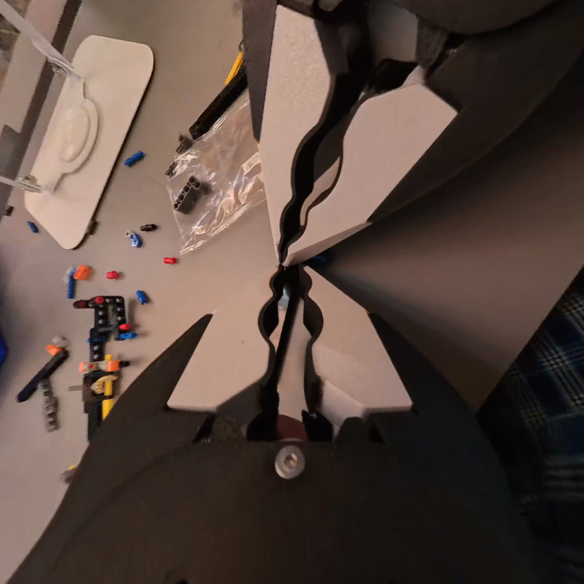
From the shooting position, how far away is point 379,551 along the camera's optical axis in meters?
0.039

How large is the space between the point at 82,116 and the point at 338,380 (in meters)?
0.380

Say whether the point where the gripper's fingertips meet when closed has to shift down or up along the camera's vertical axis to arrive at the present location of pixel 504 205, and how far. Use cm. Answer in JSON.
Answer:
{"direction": "up", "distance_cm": 2.6}

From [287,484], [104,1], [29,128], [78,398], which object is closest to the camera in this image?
[287,484]

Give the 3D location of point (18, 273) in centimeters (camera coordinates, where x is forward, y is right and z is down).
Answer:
(32.3, -36.0, -2.4)

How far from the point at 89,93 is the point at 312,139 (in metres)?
0.346

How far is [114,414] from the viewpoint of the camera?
0.062 m

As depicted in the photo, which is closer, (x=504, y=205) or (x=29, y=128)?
(x=504, y=205)

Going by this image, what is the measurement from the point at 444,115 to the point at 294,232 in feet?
0.260

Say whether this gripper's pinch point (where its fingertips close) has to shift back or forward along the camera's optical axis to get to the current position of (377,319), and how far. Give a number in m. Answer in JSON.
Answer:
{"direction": "back", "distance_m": 0.060}

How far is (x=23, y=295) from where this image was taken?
311mm

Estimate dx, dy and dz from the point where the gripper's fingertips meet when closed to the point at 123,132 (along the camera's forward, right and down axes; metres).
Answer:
(0.095, -0.170, -0.145)

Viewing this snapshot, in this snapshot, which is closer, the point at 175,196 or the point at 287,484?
the point at 287,484

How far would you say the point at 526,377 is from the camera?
133 millimetres

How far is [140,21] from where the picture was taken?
257 millimetres

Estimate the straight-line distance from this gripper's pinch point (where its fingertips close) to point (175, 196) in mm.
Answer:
133

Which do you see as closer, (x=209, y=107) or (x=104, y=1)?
(x=209, y=107)

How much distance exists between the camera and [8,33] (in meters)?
2.449

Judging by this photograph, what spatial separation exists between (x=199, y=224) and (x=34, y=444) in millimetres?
316

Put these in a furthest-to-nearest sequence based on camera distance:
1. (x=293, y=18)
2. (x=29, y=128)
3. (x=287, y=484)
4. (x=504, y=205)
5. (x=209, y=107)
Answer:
(x=29, y=128) → (x=209, y=107) → (x=504, y=205) → (x=293, y=18) → (x=287, y=484)

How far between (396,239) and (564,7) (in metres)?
0.091

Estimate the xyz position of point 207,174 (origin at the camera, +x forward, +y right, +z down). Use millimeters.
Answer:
(197, -68, -94)

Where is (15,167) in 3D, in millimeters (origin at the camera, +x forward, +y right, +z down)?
(356, -401, -180)

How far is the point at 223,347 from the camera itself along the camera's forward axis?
80mm

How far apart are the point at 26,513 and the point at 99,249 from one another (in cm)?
29.7

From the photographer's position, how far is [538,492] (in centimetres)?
10.4

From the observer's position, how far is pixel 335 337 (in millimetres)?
84
